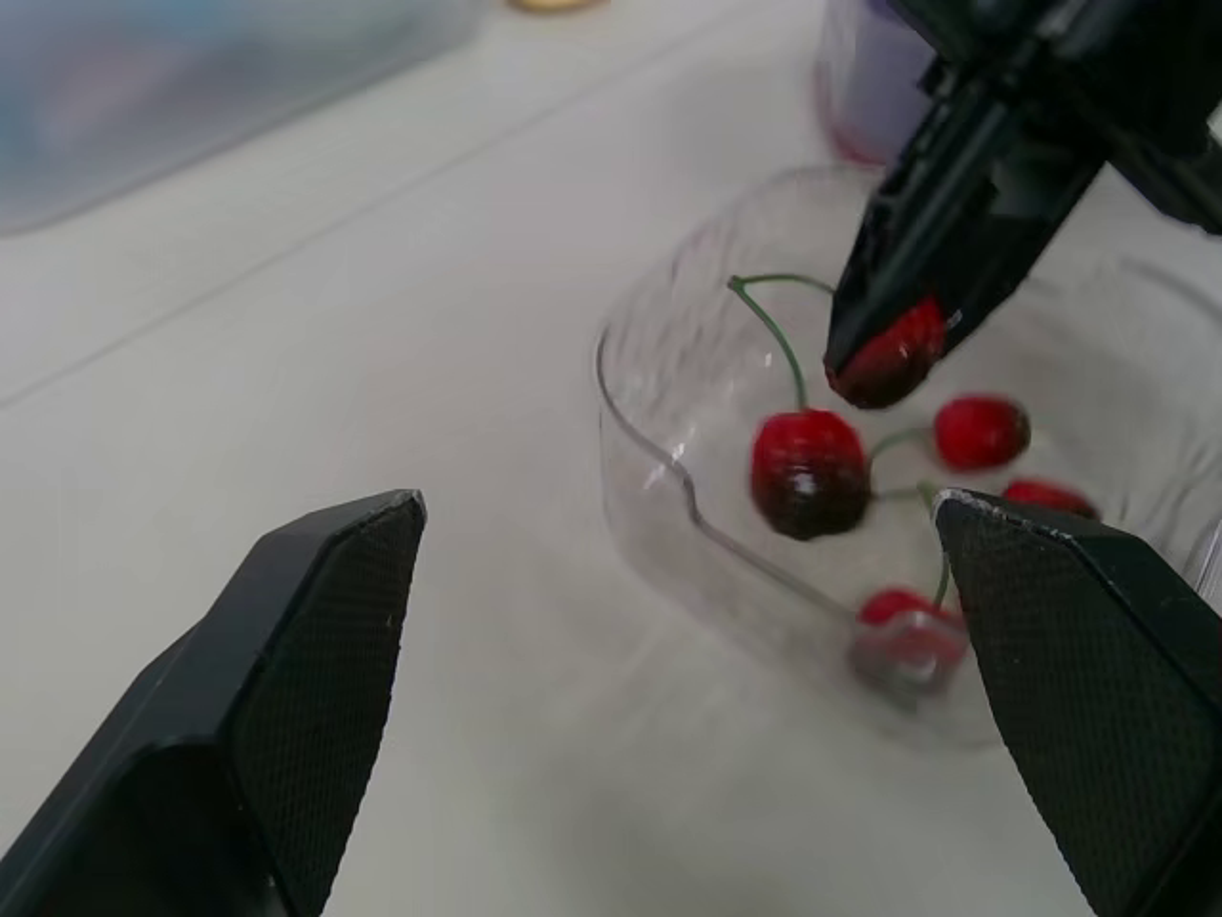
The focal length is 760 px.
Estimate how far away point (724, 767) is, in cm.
19.7
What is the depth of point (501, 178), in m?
0.375
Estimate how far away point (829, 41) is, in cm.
39.0
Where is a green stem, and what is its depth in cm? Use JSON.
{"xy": [799, 377], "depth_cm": 28.9}
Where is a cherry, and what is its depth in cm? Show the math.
Pixel: (982, 430)
Opposite edges: (982, 396), (982, 469)
Apparent span = 469 - 396 = 73 px
Physical span ≈ 2.4 cm
Distance from the camera = focal length · physical span / apparent span = 760 · 2.4 / 73 = 25.0 cm
